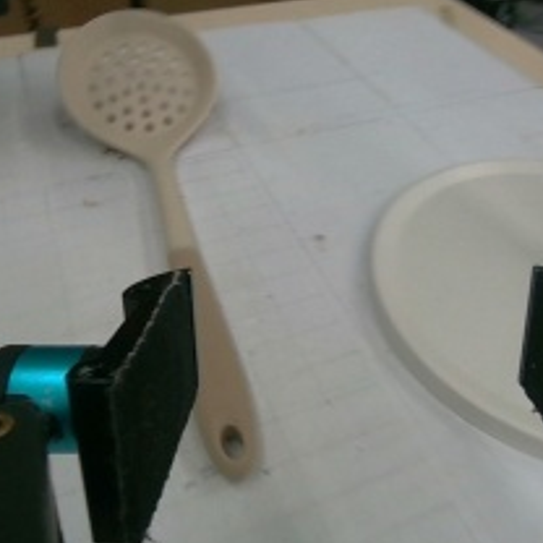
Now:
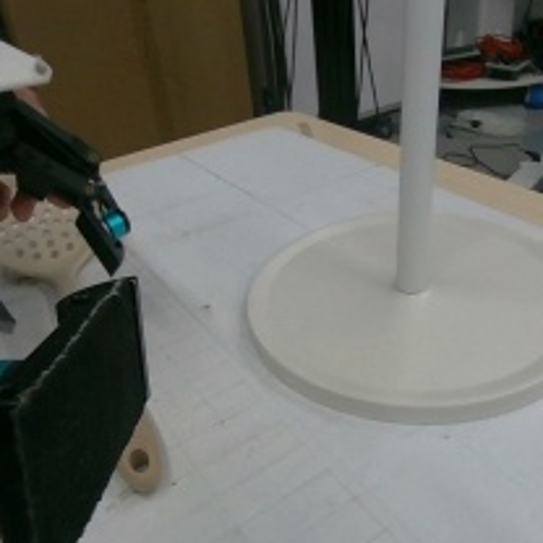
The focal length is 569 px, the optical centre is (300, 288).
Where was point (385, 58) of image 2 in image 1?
out of view
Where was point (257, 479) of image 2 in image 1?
[364, 492]
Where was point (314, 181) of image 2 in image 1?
[458, 92]
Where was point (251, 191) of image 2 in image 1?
[382, 90]
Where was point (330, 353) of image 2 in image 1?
[469, 346]
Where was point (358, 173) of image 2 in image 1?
[513, 93]
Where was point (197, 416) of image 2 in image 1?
[299, 386]
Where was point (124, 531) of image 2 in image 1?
[204, 520]
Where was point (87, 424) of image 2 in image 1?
on the gripper
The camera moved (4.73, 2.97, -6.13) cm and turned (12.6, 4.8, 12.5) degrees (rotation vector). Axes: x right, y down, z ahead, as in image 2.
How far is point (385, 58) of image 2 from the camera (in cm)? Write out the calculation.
Same point in image 1: out of view, so can't triangulate
Estimated depth ~ 268.9 cm
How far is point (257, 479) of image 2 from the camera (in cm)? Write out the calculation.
Same point in image 1: (364, 492)
Lens distortion: small
Without the rotation = (364, 492) rotated by (-12.6, -4.8, -12.5) degrees = (382, 628)
Disparity in y = 628 - 479 = 149 px
Pixels from centre = 628 - 288 = 340 px
Depth = (focal length * move down - pixels from centre * move ahead) / disparity = (569 * 2.97 - 340 * (-6.13)) / 149 = (1689.93 - (-2084.2)) / 149 = 3774.13 / 149 = 25.3 cm
